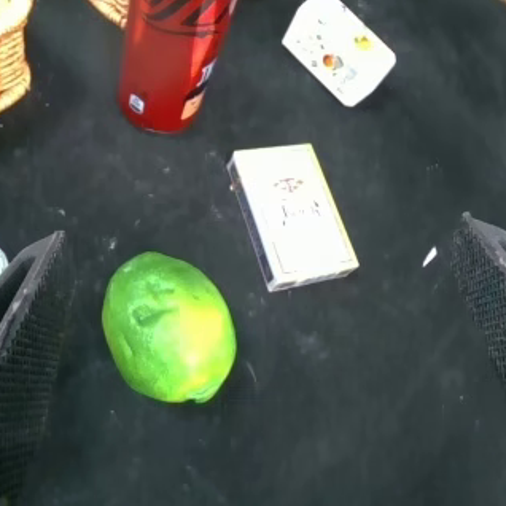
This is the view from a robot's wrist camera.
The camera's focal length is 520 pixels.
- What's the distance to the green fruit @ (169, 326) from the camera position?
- 244 mm
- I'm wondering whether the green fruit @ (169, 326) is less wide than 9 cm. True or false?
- true
